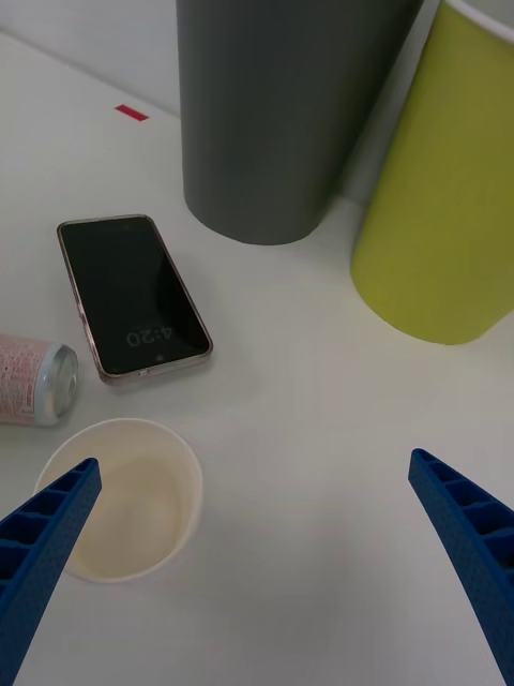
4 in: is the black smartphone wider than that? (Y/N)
N

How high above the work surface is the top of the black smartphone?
1.5 in

